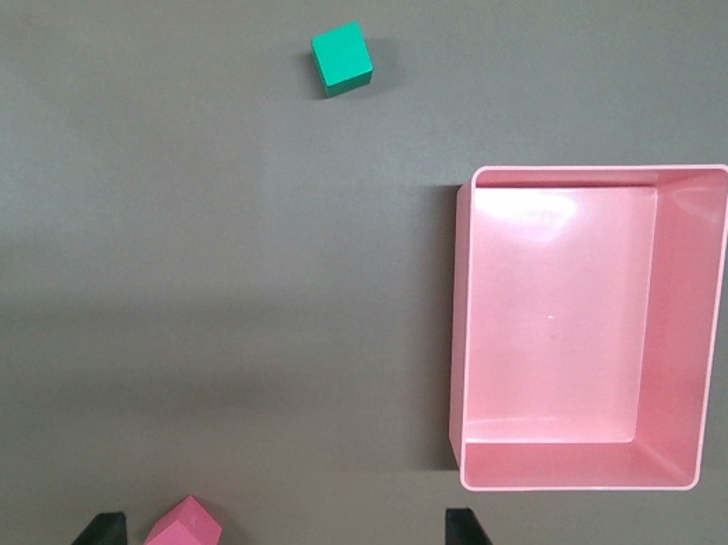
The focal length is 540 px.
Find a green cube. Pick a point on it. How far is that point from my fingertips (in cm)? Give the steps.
Where the fingertips would meet: at (287, 517), depth ≈ 16.4 cm
Green cube: at (342, 57), depth ≈ 53.4 cm
Forward = object depth - fingertip depth = 53.4 - 16.4 = 37.0 cm
Right of the fingertips ≈ 3.0 cm
Down from the fingertips ≈ -32.2 cm
Total distance = √(forward² + right² + down²) = √(37.0² + 3.0² + (-32.2)²) = 49.1 cm
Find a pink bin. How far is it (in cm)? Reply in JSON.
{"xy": [590, 266], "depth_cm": 60.9}
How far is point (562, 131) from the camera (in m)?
0.58
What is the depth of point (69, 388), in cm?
64.7
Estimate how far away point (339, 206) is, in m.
0.60
